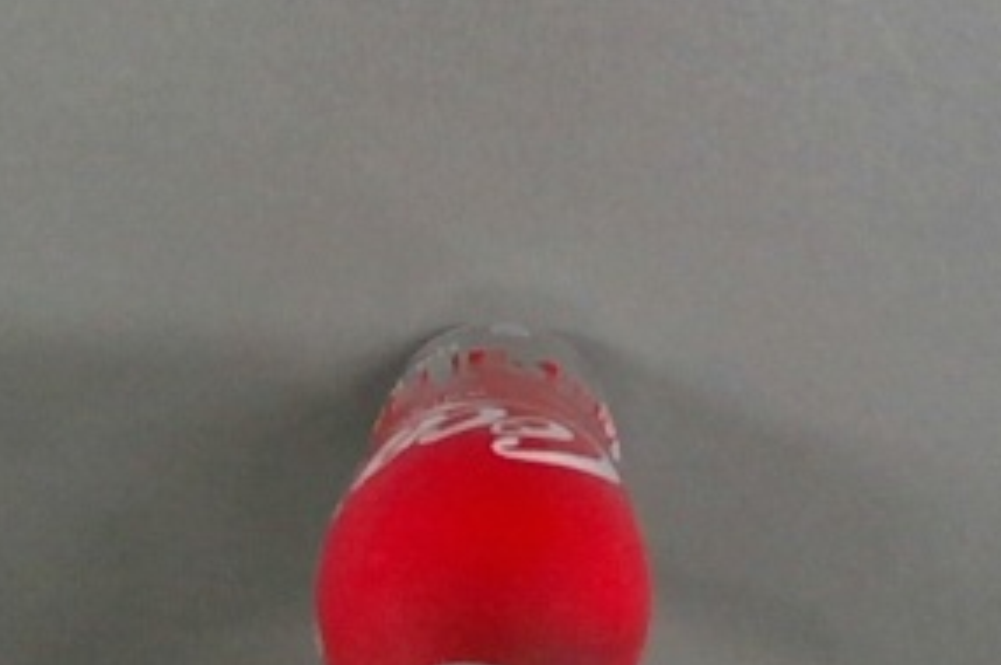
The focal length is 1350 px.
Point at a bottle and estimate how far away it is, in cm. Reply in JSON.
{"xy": [488, 586], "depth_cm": 17.2}
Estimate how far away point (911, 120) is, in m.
0.315
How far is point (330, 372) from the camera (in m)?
0.322
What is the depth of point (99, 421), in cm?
32.3
